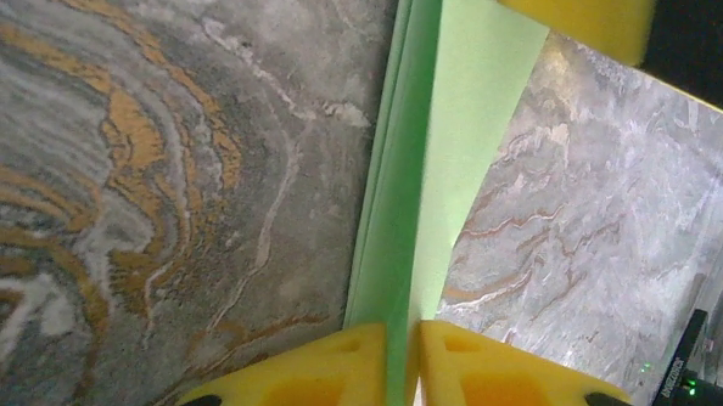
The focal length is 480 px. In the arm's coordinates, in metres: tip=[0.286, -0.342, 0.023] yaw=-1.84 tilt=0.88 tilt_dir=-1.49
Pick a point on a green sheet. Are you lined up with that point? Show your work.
Green sheet: pixel (464, 52)
Going straight down, the gripper lands at: (399, 347)
Gap right in the picture ~ 0.022 m
Gap up in the picture ~ 0.057 m
Picture right, in the arm's axes = (cos(yaw), sin(yaw)) = (cos(-1.84), sin(-1.84)) = (-0.266, -0.964)
Picture up, in the arm's axes = (-sin(yaw), cos(yaw)) = (0.964, -0.266)
Move = gap right * picture right + gap up * picture up = 0.022 * (-0.266, -0.964) + 0.057 * (0.964, -0.266) = (0.049, -0.036) m
Goal = tip + move = (0.286, -0.342) + (0.049, -0.036) = (0.335, -0.378) m
Length of the move = sqrt(0.049**2 + (-0.036)**2) = 0.061 m
Lined up (within 0.02 m)? 0.061 >= 0.02, so no
